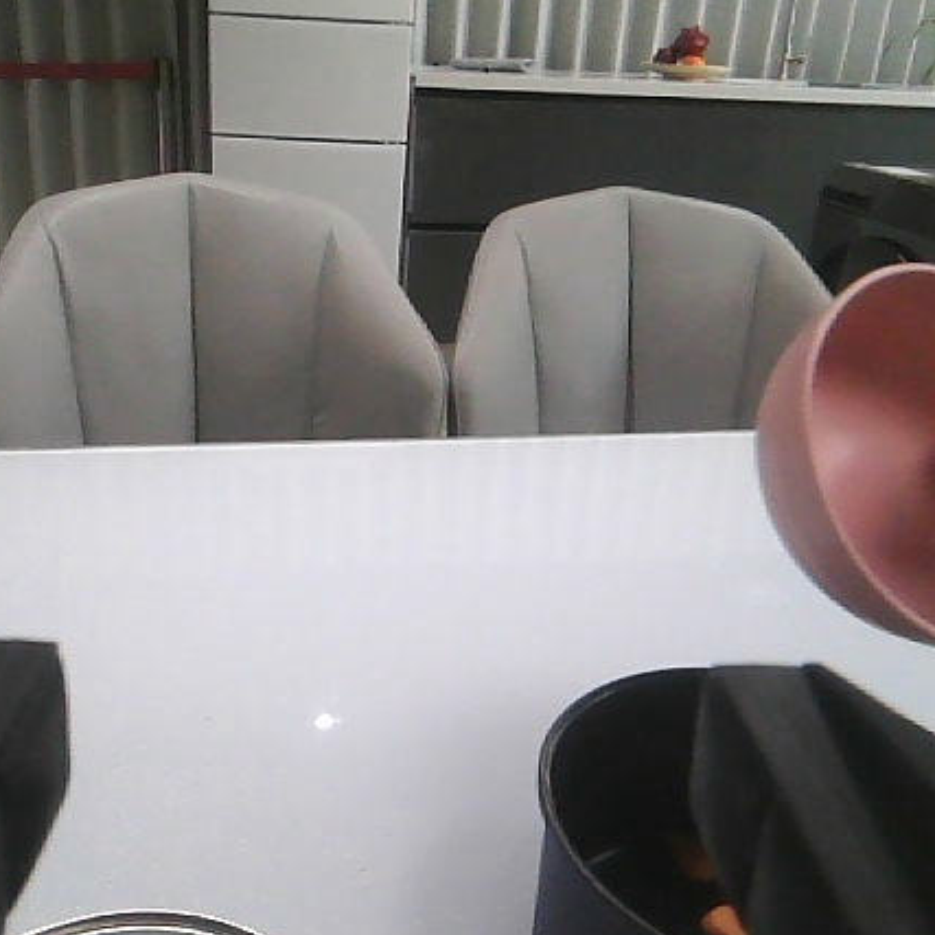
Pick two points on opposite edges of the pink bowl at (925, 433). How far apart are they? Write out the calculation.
Real size ≈ 12.7 cm
Edge pixels: (925, 266), (925, 640)
Size in pixels = 640 − 266 = 374 px
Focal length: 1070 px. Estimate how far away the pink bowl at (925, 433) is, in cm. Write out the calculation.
Distance = focal length × real size / size in pixels = 1070 × 12.7 / 374 = 36.3 cm
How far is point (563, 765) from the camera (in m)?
0.41
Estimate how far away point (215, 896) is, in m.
0.44
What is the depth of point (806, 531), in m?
0.35
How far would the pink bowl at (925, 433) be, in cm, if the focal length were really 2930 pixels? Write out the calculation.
Distance = focal length × real size / size in pixels = 2930 × 12.7 / 374 = 99.5 cm
